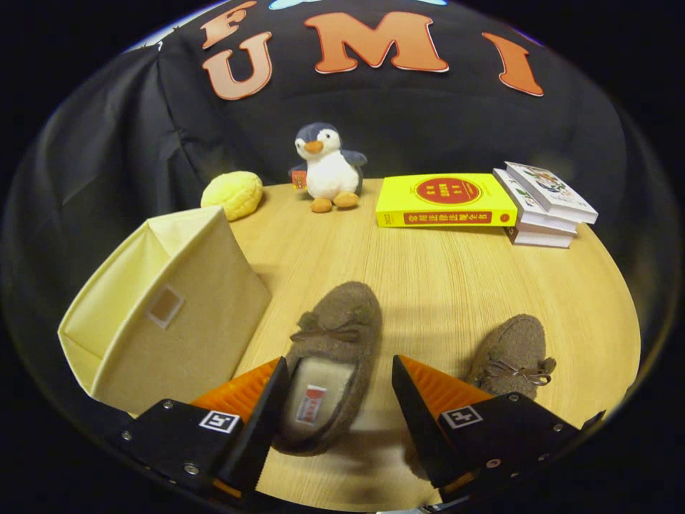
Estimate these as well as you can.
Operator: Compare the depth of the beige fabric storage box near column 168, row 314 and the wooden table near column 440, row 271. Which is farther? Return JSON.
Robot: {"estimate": "wooden table"}
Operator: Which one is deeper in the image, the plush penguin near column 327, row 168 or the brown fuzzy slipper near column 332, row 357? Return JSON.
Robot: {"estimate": "plush penguin"}
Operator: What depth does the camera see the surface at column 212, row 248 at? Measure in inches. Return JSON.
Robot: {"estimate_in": 8.6}
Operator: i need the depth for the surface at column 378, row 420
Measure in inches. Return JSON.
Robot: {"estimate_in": 7.4}
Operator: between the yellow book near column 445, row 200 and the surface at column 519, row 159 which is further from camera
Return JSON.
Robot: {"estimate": "surface at column 519, row 159"}
